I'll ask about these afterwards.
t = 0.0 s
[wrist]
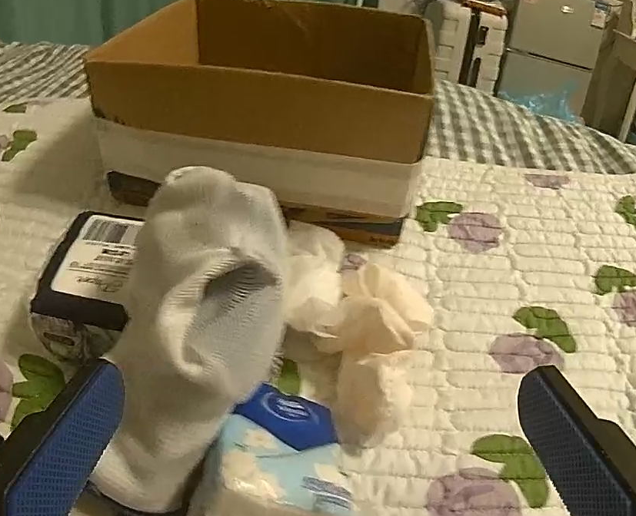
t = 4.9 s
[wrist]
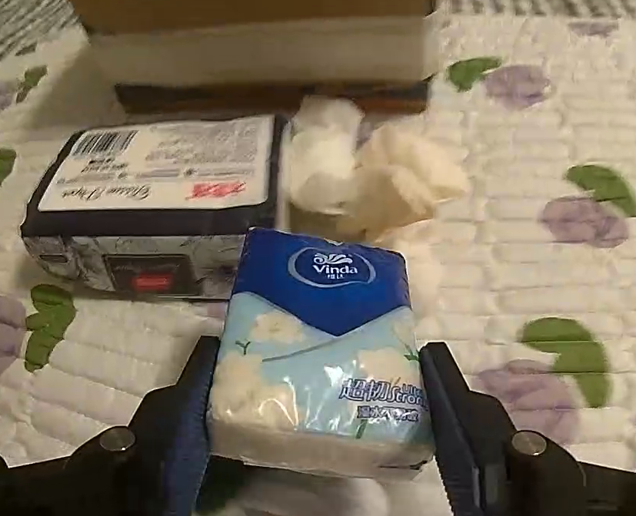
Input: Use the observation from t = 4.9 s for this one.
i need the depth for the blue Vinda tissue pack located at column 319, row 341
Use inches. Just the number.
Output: 4.3
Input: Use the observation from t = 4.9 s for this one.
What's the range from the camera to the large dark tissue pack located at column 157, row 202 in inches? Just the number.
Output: 7.1
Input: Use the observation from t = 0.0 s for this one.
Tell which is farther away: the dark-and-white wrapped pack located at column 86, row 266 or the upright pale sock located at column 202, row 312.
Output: dark-and-white wrapped pack
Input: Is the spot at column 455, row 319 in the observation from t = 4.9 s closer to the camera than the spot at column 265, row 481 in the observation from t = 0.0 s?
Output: no
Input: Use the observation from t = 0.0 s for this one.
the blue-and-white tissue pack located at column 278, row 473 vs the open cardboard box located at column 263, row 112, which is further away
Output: open cardboard box
